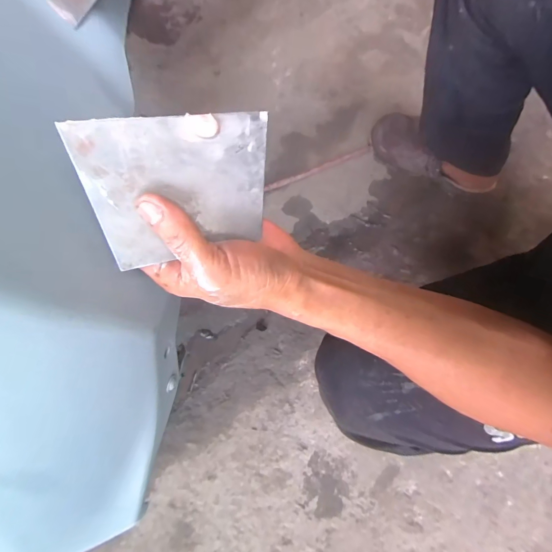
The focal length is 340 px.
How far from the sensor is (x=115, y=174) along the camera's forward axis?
0.199 meters

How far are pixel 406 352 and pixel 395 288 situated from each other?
0.168ft

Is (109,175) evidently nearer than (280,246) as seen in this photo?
Yes

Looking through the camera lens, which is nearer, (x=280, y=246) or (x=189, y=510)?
(x=280, y=246)

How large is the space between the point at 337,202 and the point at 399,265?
0.179 metres

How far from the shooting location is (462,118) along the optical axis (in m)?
0.526

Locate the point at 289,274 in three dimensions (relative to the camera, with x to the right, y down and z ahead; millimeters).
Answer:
(10, -1, 242)

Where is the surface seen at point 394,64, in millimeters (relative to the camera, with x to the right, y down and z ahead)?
(273, -489, 777)

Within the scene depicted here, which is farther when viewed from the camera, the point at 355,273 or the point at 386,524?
the point at 386,524

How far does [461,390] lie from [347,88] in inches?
28.78

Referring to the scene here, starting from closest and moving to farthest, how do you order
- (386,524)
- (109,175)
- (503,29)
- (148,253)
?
(109,175), (148,253), (503,29), (386,524)

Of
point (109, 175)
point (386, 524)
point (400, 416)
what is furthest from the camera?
point (386, 524)

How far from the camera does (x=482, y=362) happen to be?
254 mm

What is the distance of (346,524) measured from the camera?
20.83 inches

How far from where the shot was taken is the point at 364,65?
2.564 feet

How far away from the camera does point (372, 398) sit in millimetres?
339

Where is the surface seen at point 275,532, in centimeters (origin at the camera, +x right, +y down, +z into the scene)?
(-0.1, 40.3, 52.7)

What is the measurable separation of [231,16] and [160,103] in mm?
283

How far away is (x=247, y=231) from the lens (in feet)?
0.835

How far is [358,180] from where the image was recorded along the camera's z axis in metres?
0.718

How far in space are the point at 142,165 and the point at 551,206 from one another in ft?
2.579

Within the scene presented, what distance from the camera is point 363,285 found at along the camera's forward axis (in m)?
0.268

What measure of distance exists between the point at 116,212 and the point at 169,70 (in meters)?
0.713
